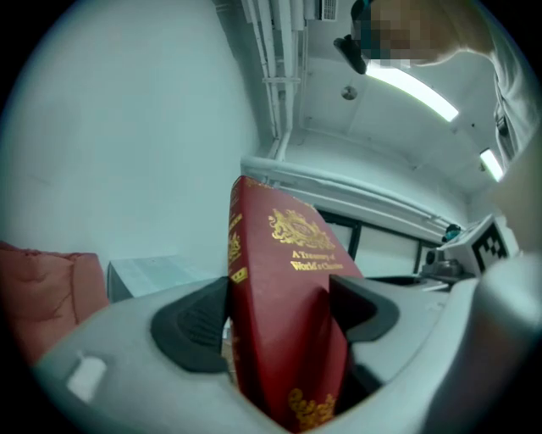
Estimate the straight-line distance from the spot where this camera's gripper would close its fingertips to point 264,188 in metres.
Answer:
0.097

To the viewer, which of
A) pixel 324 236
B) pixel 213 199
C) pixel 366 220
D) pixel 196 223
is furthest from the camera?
pixel 366 220

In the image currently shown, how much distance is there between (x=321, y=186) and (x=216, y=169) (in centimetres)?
134.0

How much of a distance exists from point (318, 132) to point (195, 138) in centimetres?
196.9

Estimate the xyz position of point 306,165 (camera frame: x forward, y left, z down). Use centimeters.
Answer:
(186.5, -47.8, -77.3)

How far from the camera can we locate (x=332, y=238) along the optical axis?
0.149 metres

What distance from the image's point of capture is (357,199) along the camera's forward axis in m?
1.710

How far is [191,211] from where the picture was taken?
3.474ft

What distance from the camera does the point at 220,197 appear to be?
1447 mm

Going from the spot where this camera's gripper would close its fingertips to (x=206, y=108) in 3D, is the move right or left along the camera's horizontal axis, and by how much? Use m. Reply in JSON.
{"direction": "left", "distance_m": 0.593}

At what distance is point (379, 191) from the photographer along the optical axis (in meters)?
1.387

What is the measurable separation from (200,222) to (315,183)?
4.884ft

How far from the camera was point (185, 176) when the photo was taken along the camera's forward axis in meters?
0.880

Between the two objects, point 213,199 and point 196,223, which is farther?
point 213,199

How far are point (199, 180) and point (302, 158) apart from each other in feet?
4.970

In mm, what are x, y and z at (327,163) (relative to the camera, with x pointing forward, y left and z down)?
(1844, -805, -827)

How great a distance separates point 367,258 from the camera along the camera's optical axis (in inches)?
77.19

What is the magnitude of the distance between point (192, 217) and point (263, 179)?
1175 mm

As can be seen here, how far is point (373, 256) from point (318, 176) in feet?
5.942

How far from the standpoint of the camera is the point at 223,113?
1019mm

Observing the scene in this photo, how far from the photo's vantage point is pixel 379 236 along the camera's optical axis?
1.990 metres

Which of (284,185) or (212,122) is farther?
(284,185)

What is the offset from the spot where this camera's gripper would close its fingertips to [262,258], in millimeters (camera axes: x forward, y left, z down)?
(-15, 18, -20)

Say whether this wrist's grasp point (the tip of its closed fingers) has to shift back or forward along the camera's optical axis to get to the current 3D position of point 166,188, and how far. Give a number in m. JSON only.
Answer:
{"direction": "forward", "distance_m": 0.635}

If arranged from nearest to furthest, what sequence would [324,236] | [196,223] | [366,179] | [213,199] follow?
[324,236]
[196,223]
[213,199]
[366,179]

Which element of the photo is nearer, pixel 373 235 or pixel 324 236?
pixel 324 236

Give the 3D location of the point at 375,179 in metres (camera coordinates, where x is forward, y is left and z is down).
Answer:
(1.729, -1.619, -0.595)
